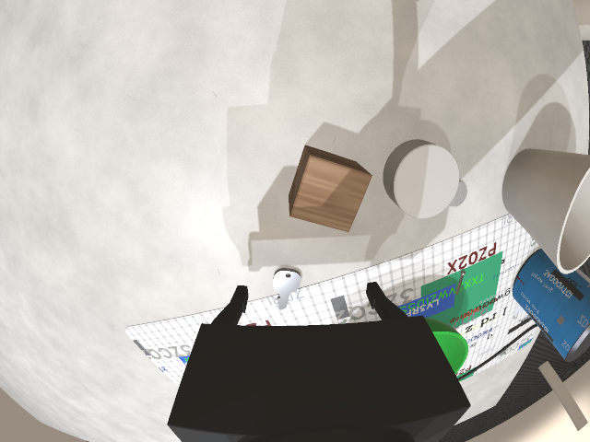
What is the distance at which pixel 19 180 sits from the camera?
15.0 cm

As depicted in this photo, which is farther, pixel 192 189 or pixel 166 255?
pixel 166 255

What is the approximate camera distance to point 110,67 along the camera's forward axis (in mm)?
126

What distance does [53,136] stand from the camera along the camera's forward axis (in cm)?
14.0

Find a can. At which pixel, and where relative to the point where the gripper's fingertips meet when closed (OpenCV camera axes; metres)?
(556, 303), offset (0.230, 0.028, -0.025)

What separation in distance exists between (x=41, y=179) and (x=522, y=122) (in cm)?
39.7

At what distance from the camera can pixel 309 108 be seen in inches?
5.84

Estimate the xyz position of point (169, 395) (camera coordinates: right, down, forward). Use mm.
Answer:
(-169, 234, 280)

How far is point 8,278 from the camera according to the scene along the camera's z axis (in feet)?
0.64

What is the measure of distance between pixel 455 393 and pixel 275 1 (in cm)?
21.0

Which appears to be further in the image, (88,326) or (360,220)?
(88,326)

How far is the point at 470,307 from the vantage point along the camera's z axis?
228 millimetres

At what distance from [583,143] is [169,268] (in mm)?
417

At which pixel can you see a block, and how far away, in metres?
(327, 189), 0.134 metres

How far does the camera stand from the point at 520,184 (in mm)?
148

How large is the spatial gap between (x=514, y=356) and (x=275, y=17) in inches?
21.27

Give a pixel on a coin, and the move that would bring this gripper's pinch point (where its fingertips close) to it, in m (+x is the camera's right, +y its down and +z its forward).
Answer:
(459,195), offset (0.113, -0.066, -0.005)

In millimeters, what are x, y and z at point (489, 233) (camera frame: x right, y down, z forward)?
(169, 11, 191)

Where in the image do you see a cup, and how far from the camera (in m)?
[549, 201], 0.116 m

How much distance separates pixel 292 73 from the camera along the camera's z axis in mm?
139

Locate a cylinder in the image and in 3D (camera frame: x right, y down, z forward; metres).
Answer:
[420,178], at (0.076, -0.026, 0.148)

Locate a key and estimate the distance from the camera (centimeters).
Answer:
[286, 284], 19.6 centimeters

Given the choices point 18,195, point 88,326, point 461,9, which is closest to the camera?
point 461,9
